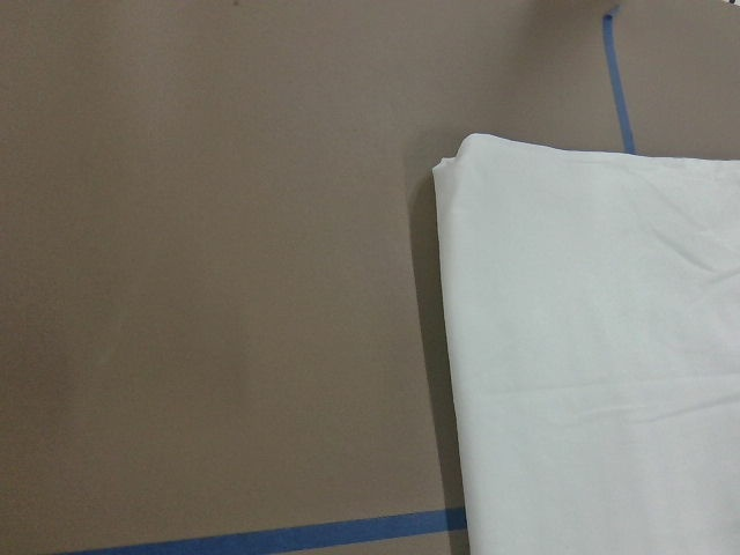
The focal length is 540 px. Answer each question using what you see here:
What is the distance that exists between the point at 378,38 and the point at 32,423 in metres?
0.278

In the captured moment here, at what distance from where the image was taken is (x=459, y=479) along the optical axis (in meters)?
0.273

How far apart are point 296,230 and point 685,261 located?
0.882 ft

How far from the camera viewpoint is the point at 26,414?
0.717ft

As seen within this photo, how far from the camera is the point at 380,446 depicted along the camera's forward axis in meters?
0.264

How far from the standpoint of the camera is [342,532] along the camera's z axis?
247 mm

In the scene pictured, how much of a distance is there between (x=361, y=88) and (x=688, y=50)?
30.2 cm

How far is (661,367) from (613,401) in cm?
4.8

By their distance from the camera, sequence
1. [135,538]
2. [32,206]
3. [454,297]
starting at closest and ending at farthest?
[135,538], [32,206], [454,297]

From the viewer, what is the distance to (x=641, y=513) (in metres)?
0.299

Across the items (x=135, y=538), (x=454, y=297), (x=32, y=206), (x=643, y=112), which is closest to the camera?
(x=135, y=538)

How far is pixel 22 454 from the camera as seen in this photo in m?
0.214

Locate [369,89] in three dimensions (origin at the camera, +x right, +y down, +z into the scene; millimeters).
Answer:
(-1, -114, 321)

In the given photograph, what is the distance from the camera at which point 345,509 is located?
25.0 cm

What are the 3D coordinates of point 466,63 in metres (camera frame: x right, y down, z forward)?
(0.063, -0.143, 0.353)

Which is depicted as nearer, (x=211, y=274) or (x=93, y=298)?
(x=93, y=298)

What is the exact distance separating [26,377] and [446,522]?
0.201 meters

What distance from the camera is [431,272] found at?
301 millimetres

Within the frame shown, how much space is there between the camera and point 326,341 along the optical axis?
0.269m

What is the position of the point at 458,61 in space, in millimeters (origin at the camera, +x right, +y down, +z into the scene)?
(57, -143, 351)

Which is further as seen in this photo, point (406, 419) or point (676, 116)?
point (676, 116)

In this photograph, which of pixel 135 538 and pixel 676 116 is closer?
pixel 135 538

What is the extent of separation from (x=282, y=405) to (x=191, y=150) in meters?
0.135
